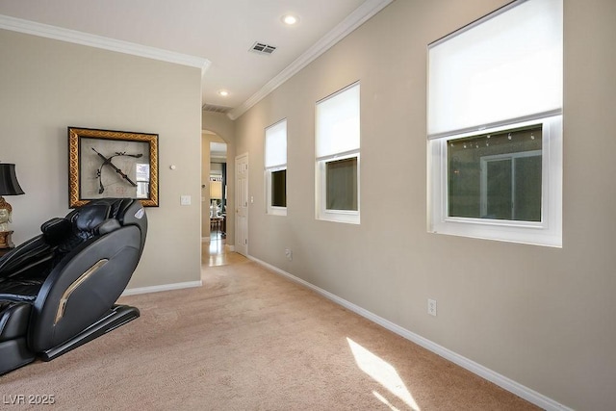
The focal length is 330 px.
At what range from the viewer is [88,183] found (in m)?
3.70

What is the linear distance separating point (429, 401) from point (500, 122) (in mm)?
1734

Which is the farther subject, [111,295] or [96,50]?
[96,50]

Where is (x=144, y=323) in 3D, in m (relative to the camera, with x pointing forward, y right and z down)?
(3.02, -1.51, 1.09)

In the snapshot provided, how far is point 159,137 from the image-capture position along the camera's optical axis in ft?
13.5

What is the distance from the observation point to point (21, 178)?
11.2ft

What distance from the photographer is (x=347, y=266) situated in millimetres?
3441

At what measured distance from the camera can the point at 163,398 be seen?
74.9 inches

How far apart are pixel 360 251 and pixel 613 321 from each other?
193 centimetres

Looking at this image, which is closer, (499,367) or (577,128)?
(577,128)

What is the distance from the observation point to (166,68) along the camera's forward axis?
413cm

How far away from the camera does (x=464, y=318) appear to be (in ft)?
7.36

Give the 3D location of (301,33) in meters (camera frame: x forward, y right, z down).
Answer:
(3.57, -0.07, -1.88)

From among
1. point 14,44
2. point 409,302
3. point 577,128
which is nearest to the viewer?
point 577,128

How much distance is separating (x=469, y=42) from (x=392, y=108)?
2.44 ft

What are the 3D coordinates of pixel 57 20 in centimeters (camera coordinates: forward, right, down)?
(333, -255, -188)

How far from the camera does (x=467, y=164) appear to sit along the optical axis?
92.7 inches

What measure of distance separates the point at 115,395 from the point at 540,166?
9.31ft

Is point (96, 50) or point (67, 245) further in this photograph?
point (96, 50)

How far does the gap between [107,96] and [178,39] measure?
42.0 inches

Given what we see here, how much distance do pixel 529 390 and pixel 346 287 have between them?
1.82m

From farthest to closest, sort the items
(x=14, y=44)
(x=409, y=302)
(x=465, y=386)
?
(x=14, y=44) > (x=409, y=302) > (x=465, y=386)

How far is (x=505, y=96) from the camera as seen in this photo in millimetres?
2055
